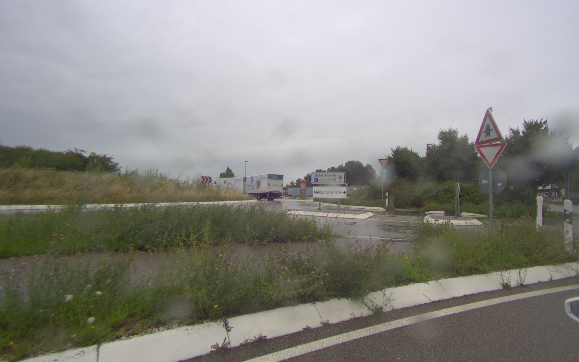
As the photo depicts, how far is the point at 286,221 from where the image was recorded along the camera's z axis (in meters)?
7.19

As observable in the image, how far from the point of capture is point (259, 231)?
6.89m

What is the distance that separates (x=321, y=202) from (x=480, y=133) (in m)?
21.0

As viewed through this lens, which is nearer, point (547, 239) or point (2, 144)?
point (547, 239)

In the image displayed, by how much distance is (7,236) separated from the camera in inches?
213

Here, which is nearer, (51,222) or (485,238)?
(485,238)

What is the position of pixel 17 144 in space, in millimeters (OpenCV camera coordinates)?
(-26756, -3621, 28909)

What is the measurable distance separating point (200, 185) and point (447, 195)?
67.1 ft

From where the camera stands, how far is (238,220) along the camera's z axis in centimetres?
679

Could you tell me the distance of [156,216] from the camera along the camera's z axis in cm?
656

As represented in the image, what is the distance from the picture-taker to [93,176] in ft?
81.9

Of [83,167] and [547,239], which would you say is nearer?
[547,239]

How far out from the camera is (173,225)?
20.8 feet

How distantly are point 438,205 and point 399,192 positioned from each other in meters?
7.02

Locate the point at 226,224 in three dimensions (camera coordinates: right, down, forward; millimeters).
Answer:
(-1511, 919, 6852)

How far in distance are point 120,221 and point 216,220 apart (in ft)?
6.46

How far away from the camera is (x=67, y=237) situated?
5.56m

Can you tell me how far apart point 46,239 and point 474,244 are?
7729mm

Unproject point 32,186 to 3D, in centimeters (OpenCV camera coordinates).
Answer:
(-1388, 15, 1590)

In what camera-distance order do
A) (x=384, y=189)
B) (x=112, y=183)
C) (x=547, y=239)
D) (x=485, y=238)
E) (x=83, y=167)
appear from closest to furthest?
(x=485, y=238) → (x=547, y=239) → (x=112, y=183) → (x=384, y=189) → (x=83, y=167)

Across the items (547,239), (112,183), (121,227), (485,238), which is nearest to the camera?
(485,238)

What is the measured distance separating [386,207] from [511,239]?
53.9 ft

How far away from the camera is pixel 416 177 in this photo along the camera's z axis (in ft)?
115
